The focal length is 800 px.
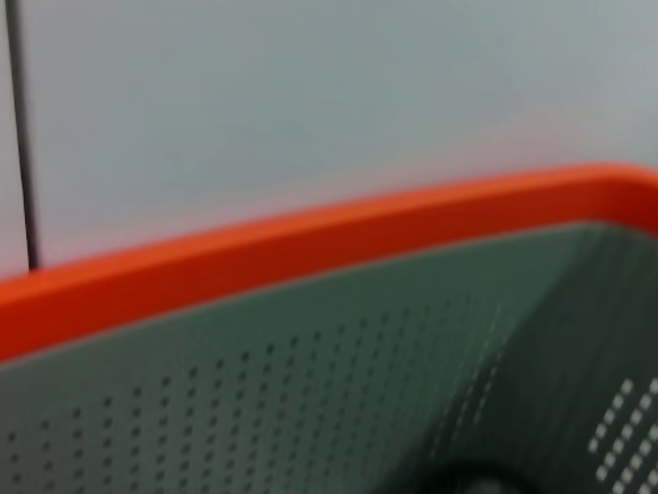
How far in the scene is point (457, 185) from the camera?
1.003ft

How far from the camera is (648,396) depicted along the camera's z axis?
0.360 meters

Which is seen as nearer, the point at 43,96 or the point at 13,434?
the point at 43,96

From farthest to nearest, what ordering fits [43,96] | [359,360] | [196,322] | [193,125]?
[359,360] > [196,322] > [193,125] > [43,96]

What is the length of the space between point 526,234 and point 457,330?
0.050 metres

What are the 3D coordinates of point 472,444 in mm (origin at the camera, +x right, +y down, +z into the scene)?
(71, 98, 402)

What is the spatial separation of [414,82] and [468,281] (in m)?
0.097

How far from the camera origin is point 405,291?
0.306 meters

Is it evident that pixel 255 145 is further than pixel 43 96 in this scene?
Yes

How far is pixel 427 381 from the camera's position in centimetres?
35.6

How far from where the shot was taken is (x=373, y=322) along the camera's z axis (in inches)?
12.13

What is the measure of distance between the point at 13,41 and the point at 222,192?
0.256 ft

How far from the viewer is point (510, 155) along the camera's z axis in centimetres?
31.6

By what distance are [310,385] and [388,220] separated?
76 millimetres

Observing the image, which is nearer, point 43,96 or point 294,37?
point 43,96

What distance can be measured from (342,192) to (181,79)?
8.1 cm

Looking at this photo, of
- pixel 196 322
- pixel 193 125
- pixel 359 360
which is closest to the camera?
pixel 193 125

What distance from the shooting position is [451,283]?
317 millimetres

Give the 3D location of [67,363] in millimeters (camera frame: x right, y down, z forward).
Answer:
(-77, 34, 239)

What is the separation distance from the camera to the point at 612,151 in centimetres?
35.8

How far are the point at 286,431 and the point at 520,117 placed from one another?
0.155 meters

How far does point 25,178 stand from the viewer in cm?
20.6

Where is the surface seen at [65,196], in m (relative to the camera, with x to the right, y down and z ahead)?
(-0.070, -0.014, 0.213)
